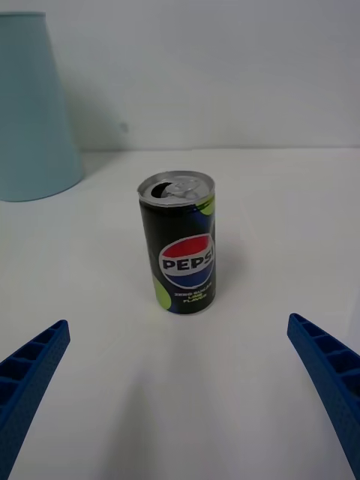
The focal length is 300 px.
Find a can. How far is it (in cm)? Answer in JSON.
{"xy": [178, 219], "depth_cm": 18.4}
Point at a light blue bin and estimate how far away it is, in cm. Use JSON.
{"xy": [37, 147], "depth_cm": 41.1}
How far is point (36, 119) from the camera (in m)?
0.396
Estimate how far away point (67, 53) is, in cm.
51.0
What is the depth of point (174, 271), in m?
0.210
